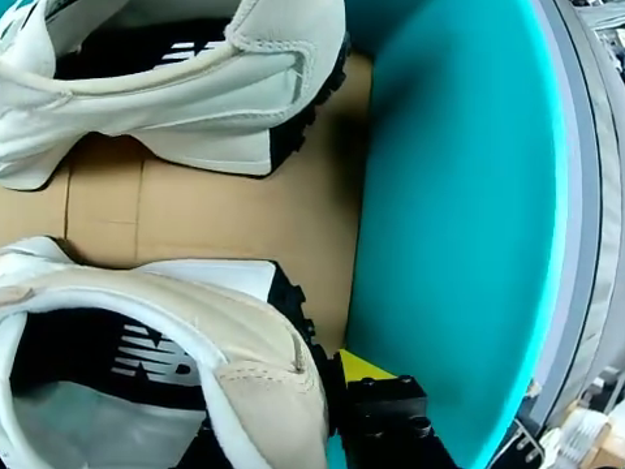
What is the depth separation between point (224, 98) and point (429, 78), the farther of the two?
approximately 25 mm
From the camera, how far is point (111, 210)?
approximately 143 mm
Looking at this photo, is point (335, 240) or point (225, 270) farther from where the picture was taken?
point (335, 240)
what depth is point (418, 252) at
approximately 116 mm
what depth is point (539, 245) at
approximately 57 mm
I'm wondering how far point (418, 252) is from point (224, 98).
approximately 101 mm
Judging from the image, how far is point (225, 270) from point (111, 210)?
approximately 96 mm
